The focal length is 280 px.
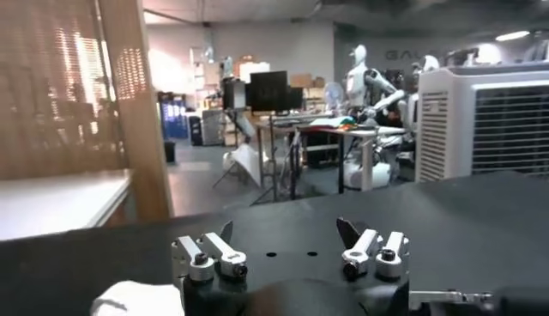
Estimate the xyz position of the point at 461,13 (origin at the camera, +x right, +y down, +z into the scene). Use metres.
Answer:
(4.139, -3.235, 6.204)

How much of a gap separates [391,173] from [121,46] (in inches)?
117.34

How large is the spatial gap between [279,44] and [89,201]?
632.0 cm

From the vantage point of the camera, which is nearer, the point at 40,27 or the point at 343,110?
the point at 40,27

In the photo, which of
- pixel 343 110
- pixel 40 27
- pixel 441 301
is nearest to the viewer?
pixel 441 301

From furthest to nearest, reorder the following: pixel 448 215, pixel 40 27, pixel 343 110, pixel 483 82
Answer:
pixel 343 110 → pixel 483 82 → pixel 40 27 → pixel 448 215

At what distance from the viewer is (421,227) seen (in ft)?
1.73

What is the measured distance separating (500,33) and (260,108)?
22.756 feet

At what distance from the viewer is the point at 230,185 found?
348.9 centimetres

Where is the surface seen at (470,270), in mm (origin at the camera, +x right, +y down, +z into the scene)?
(279, 158, 397)

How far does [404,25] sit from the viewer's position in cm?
626.3

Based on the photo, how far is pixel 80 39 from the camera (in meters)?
1.16

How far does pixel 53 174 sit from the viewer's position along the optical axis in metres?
1.18

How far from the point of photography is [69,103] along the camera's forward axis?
46.12 inches

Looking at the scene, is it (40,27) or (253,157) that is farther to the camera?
(253,157)

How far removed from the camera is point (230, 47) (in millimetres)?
6389

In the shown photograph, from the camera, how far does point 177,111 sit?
21.189 ft

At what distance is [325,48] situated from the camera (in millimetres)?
6492

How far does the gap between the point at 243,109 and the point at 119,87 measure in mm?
2067

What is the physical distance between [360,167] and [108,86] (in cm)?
245.8

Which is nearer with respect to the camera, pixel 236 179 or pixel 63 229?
pixel 63 229

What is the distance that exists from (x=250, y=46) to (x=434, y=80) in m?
5.63

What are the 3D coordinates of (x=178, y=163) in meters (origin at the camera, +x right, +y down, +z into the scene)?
(-1.637, 0.078, 4.779)
